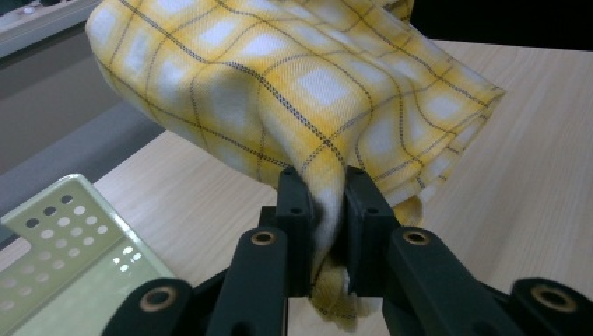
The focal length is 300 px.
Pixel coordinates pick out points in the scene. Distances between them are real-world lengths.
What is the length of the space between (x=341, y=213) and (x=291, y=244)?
0.064ft

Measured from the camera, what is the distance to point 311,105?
3.42 inches

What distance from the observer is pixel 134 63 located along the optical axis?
0.378 ft

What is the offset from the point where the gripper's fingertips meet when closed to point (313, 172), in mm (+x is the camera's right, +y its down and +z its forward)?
(-5, -6, -27)

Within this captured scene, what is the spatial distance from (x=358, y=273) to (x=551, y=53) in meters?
0.447

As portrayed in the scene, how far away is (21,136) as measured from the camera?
1.241 meters

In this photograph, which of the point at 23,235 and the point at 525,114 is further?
the point at 525,114

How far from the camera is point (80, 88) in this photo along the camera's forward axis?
4.408ft

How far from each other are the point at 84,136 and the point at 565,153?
2.439m

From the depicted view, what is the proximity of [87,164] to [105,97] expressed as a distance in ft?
1.832

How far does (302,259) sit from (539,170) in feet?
0.906

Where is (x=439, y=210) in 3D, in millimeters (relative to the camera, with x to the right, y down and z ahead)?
(120, 35, 253)

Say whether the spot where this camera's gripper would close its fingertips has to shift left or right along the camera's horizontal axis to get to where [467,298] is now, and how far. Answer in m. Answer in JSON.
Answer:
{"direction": "right", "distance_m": 0.019}

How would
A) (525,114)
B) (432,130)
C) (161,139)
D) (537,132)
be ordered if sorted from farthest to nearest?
(161,139) > (525,114) > (537,132) > (432,130)

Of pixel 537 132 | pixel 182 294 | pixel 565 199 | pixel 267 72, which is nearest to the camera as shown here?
pixel 182 294

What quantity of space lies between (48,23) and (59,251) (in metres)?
1.322

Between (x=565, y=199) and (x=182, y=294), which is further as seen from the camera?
(x=565, y=199)

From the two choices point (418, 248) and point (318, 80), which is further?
point (318, 80)

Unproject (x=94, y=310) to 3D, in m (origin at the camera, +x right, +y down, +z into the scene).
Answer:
(-0.175, 0.123, 0.260)

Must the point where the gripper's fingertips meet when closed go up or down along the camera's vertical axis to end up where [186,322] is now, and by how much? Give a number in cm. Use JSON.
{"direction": "down", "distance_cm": 2.0}

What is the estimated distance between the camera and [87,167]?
1.747m

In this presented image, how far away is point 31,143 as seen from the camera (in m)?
1.276

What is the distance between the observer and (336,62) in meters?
0.097

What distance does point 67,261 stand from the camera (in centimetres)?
28.2

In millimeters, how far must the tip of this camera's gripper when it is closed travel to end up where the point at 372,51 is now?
73

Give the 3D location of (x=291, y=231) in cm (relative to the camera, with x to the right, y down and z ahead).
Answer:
(-0.1, 1.6, 7.4)

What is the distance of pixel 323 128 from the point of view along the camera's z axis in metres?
0.086
